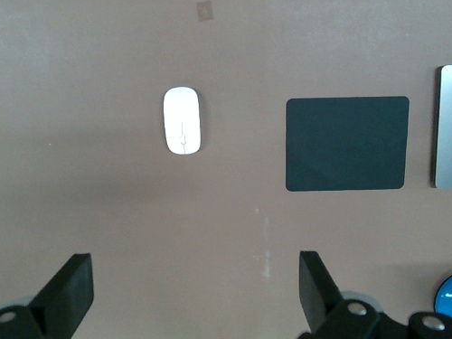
tool tip to the white mouse - 427 millimetres.
